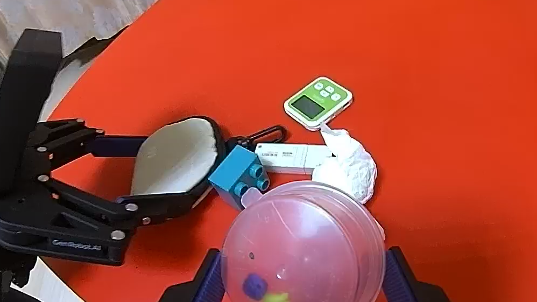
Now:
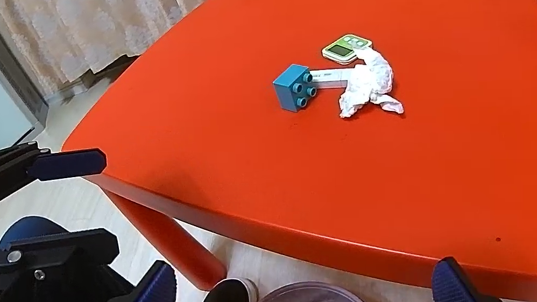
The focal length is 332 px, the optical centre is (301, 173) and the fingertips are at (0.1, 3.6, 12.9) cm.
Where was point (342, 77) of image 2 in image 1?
[307, 161]
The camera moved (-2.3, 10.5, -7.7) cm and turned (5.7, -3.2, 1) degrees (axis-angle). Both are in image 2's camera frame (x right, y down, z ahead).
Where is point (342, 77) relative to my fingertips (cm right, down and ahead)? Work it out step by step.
In image 1: (307, 161)
Lens distortion: small
Without the rotation = (307, 161) rotated by (-5.7, 3.2, -1) degrees = (326, 194)
Disparity in y = 194 - 77 = 117 px
Pixels from centre = 194 - 173 = 21 px
Depth = (focal length × move down - pixels from centre × move ahead) / disparity = (332 × 10.5 - 21 × (-7.7)) / 117 = (3486 - (-161.7)) / 117 = 3647.7 / 117 = 31.2 cm
Right of the camera ≈ 3.9 cm
Down from the camera ≈ -9.3 cm
From the fingertips = (right, down, depth) - fingertips = (3.9, -9.3, 31.2) - (0.1, 3.6, 12.9) = (3.8, -12.9, 18.3) cm
Would the fingertips close on that exact spot? no
